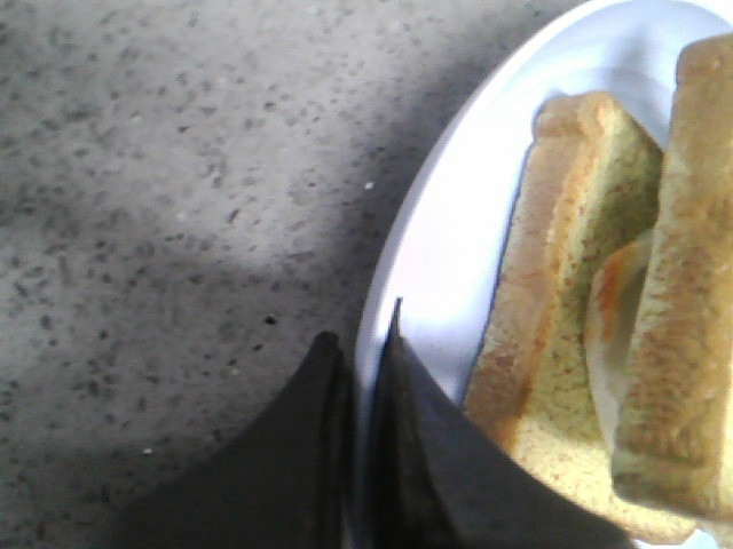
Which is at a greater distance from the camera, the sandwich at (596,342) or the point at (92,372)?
the sandwich at (596,342)

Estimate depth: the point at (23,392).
11.1 centimeters.

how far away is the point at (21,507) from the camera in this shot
It's 11.1 centimeters away.

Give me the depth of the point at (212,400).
I'd say 13.0 centimeters.

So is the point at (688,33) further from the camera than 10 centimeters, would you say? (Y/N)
Y

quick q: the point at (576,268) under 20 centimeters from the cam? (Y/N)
Y

